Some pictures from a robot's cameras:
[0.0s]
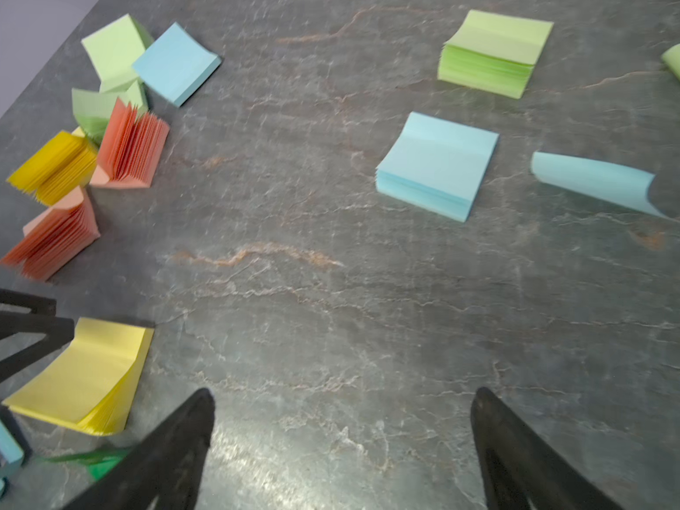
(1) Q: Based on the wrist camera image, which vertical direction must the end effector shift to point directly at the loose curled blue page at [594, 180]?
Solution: up
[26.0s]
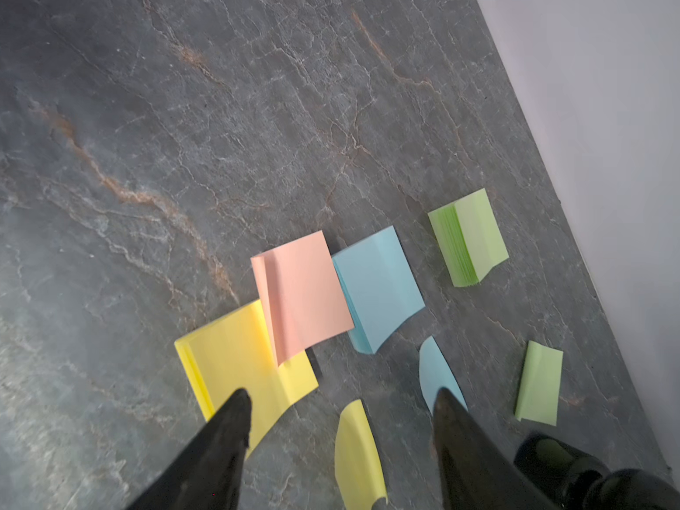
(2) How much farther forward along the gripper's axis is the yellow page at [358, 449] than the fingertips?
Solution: 8.2 cm
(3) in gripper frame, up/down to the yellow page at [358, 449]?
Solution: 16.3 cm down
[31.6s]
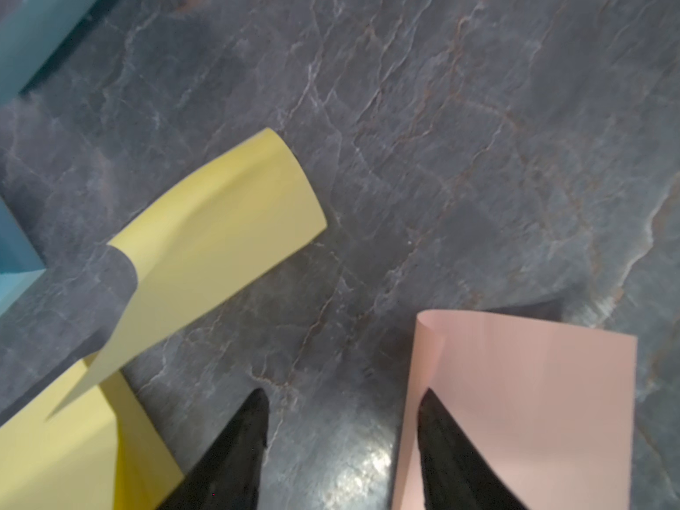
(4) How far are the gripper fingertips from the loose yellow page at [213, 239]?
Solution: 7.2 cm
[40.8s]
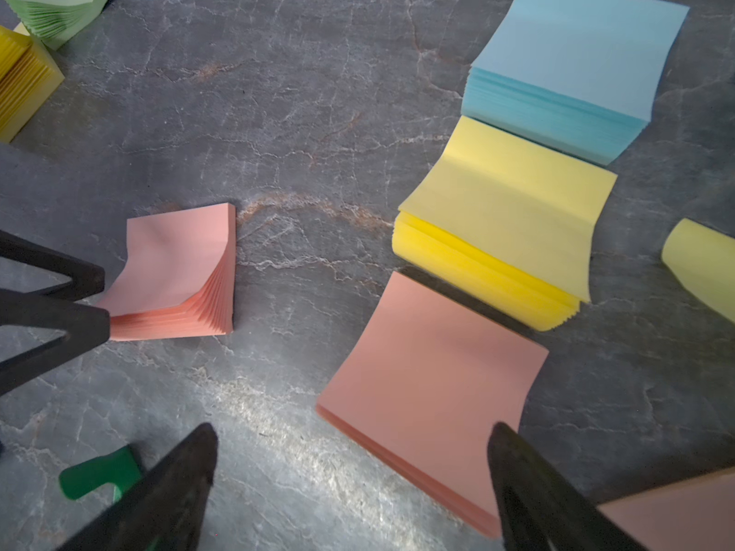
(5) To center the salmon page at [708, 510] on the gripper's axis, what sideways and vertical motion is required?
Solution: 14.2 cm to the right, then 4.8 cm down
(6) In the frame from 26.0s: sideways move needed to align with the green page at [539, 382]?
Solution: 21.7 cm to the right
